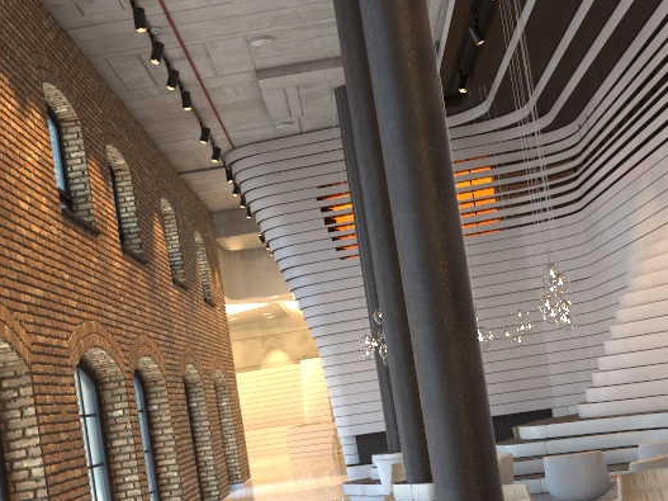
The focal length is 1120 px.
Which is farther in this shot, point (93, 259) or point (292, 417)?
point (292, 417)

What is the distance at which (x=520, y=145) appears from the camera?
18.9m

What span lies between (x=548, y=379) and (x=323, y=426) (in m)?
13.8

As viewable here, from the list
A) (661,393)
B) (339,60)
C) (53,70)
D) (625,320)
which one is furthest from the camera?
(339,60)

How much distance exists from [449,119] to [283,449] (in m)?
20.1

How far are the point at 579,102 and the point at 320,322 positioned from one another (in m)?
5.74

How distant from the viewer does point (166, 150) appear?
1906 cm

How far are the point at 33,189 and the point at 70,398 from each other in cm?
195

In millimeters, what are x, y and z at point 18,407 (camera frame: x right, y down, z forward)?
(-2606, 1295, 9101)

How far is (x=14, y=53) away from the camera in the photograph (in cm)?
1049

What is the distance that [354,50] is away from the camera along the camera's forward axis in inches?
428

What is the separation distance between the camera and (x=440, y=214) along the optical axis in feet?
20.4

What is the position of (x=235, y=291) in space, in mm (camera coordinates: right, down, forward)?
(-2797, 1157, 31589)

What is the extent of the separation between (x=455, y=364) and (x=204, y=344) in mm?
14905

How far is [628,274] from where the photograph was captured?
15.2 metres

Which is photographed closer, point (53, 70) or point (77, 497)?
point (77, 497)

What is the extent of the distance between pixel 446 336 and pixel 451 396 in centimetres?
33

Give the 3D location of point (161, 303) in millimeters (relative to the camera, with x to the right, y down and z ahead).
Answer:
(-2541, 788, 16427)

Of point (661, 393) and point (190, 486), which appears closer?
point (661, 393)

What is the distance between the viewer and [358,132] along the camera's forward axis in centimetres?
1083

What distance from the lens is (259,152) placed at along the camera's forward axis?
766 inches

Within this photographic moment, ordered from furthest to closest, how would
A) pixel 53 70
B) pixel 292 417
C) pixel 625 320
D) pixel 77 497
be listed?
1. pixel 292 417
2. pixel 625 320
3. pixel 53 70
4. pixel 77 497

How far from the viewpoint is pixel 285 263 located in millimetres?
19589
